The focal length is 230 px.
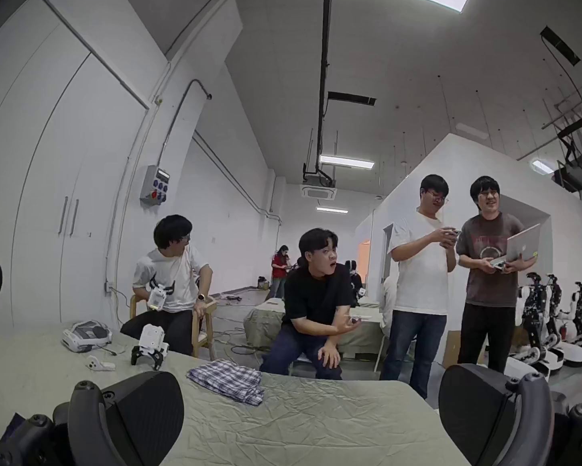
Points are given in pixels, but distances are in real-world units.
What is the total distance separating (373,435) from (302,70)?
5986 mm

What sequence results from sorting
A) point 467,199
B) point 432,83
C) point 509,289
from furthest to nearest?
point 432,83, point 467,199, point 509,289

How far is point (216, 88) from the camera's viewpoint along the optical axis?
14.610 feet

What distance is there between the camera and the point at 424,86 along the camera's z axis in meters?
4.061

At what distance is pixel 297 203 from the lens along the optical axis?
950.6cm

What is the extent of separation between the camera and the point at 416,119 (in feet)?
17.476

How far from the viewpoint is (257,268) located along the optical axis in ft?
30.294

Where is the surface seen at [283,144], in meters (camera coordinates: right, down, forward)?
(-0.320, -3.227, 7.986)

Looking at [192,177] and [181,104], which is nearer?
[181,104]

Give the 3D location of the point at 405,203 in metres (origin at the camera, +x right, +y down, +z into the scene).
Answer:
(2.298, -0.632, 4.209)

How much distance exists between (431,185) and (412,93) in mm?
4862

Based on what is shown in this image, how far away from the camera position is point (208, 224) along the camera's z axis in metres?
5.293

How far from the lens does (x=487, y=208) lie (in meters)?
1.153

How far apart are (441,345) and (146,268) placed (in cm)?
313.6

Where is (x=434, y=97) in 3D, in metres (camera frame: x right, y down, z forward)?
(3.389, -3.475, 4.269)

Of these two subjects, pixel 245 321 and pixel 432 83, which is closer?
pixel 245 321

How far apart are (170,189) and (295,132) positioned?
5.587 m

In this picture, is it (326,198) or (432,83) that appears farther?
(326,198)

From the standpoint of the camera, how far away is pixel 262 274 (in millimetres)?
9237

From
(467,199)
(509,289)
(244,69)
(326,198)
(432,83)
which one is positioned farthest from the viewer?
(326,198)

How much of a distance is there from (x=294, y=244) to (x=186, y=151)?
6.771 m

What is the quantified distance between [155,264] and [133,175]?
1159mm

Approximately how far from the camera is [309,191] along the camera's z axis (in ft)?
22.168
